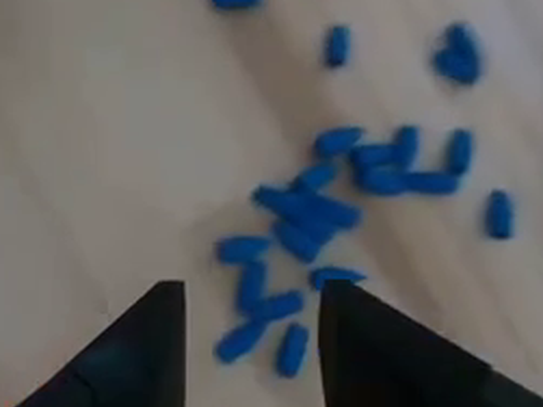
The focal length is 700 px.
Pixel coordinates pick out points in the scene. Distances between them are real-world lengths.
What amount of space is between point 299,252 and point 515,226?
0.111m

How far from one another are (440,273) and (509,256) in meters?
0.037

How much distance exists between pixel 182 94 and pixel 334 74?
0.076 m

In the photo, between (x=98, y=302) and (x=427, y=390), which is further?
(x=98, y=302)

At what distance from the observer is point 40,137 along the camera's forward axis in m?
0.318

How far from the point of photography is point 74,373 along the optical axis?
0.072m

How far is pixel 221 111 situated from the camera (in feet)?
1.113

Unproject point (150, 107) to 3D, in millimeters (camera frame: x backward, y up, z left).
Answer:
(-332, 46, 58)

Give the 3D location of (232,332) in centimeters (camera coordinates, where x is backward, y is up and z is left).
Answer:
(-32.1, -5.8, 1.8)

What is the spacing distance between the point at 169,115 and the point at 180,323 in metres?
0.244

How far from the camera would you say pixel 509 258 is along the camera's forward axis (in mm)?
358

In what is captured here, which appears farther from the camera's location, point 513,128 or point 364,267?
point 513,128

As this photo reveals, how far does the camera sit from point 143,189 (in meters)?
0.324

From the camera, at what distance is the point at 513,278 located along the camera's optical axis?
1.170 feet

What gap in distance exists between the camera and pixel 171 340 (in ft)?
0.273

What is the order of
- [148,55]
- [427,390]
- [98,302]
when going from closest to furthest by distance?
[427,390] → [98,302] → [148,55]

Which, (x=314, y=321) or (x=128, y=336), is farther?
(x=314, y=321)

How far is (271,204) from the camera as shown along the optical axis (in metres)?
0.331

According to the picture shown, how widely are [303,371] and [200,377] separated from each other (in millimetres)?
47

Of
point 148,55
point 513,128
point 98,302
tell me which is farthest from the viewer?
point 513,128

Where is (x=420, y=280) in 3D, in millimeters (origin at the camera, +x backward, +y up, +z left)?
(-346, -36, -69)

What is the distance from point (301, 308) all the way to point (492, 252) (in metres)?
0.100

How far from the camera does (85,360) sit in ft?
0.249
